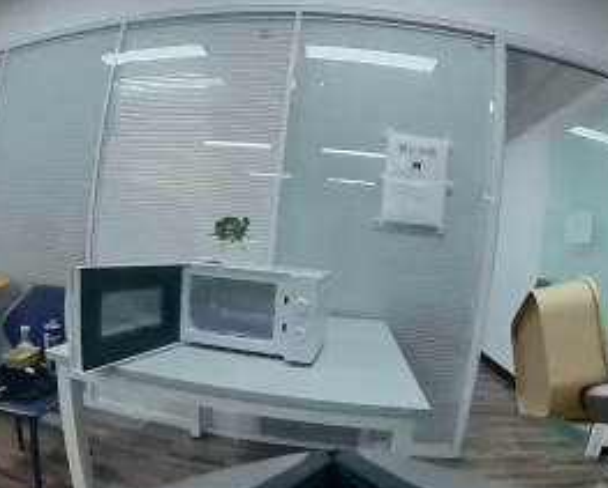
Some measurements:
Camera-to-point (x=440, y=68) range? 1.74 m
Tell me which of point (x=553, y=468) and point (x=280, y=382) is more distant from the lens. Point (x=553, y=468)
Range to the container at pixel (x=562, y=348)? 0.20 m
